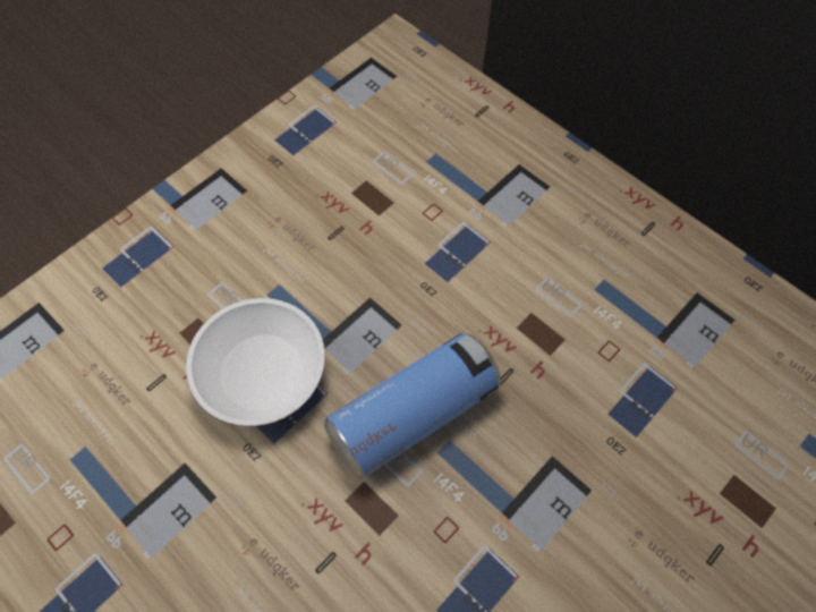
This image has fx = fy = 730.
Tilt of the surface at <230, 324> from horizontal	58°
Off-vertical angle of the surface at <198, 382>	26°
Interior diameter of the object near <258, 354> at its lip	0.10m
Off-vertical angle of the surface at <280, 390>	90°
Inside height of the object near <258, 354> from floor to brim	0.03m
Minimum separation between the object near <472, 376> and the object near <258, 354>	0.02m
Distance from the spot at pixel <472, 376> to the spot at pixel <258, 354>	0.18m
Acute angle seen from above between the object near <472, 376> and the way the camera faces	55°
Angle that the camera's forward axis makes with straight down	27°
